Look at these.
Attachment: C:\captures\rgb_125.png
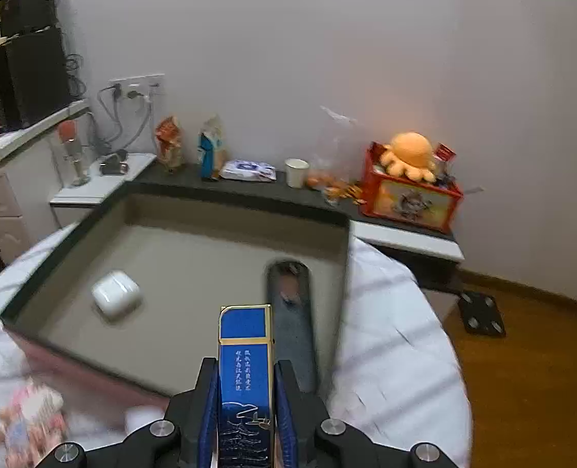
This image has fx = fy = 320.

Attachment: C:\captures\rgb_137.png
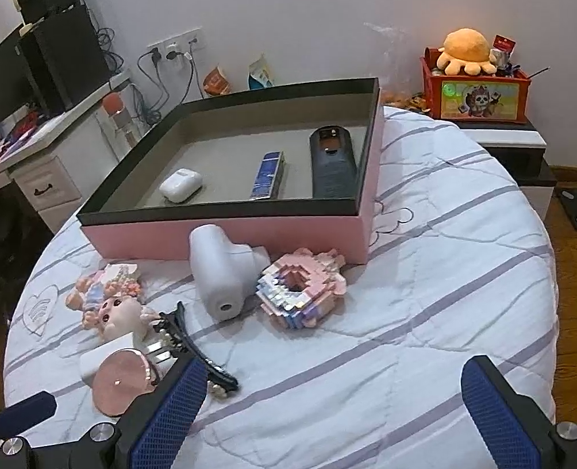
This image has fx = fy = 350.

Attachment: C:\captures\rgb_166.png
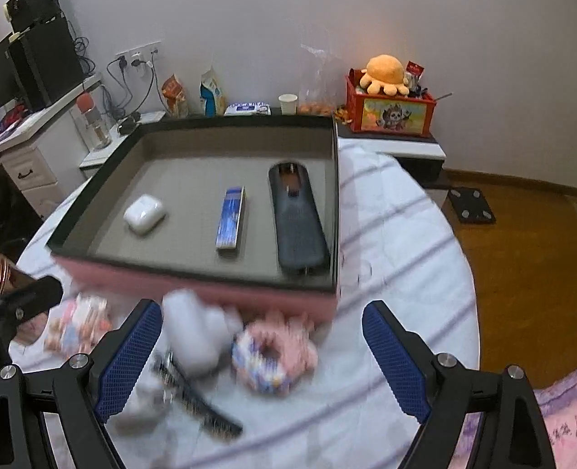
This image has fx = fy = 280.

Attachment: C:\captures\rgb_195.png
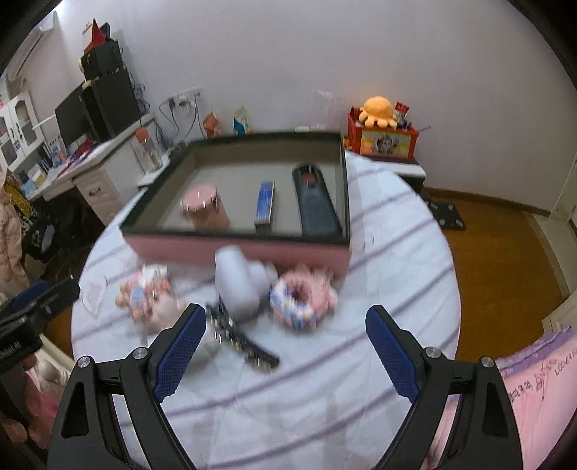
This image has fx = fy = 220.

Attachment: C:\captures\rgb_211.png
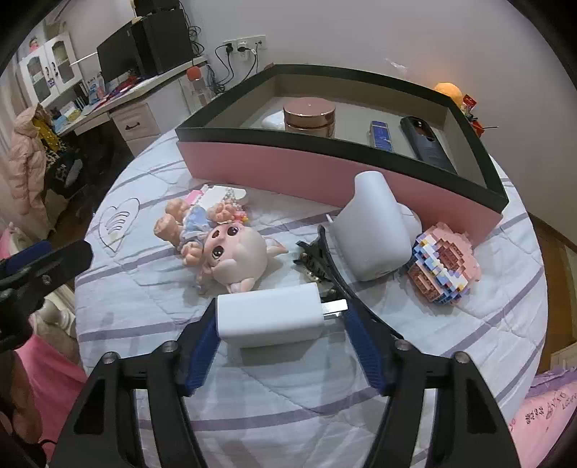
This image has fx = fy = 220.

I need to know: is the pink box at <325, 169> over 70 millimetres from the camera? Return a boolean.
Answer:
True
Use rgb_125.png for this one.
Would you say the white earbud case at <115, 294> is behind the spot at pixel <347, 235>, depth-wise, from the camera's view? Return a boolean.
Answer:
False
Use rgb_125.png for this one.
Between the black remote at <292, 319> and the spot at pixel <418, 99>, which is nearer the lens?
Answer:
Looks like the black remote at <292, 319>.
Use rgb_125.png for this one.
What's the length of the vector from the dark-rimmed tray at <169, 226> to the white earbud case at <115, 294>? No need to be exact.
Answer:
Close to 134 millimetres.
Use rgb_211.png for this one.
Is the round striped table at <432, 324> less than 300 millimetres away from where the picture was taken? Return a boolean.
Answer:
True
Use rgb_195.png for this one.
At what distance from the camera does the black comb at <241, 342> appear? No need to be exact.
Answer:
It's about 182 millimetres away.
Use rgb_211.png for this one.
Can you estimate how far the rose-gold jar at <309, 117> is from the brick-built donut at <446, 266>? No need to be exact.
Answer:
It comes to 149 millimetres.
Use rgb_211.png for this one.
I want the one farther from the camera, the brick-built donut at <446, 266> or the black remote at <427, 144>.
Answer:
The black remote, it's more distant.
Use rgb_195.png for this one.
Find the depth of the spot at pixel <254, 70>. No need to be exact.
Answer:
About 850 millimetres.
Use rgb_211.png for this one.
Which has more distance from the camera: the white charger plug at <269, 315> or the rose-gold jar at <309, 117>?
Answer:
The rose-gold jar, I'd say.
